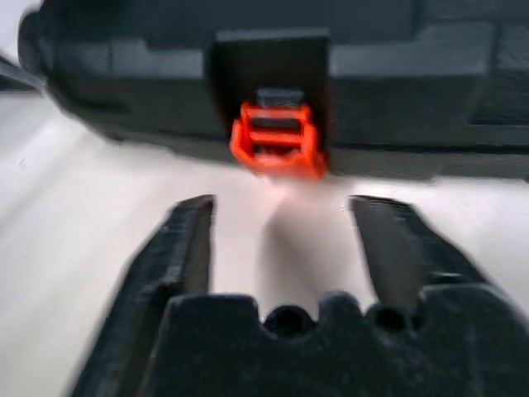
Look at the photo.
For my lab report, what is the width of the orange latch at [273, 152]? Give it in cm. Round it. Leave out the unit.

3

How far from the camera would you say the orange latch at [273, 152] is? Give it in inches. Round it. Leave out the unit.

5

